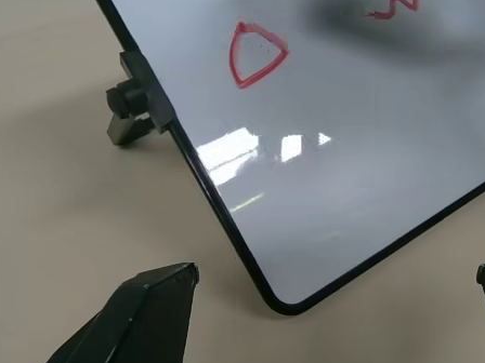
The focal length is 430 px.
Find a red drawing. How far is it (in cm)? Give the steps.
Pixel: (244, 28)
Endpoints: (231, 46), (273, 70)
Size in pixels = sqrt((273 - 231)^2 + (70 - 46)^2) = 48 px
Physical size ≈ 2.0 cm
Distance = focal length * physical size / size in pixels = 430 * 2.0 / 48 = 17.9 cm
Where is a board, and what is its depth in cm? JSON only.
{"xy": [346, 110], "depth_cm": 20.0}
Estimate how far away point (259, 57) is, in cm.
18.7
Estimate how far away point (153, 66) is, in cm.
17.0
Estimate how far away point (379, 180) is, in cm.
20.3
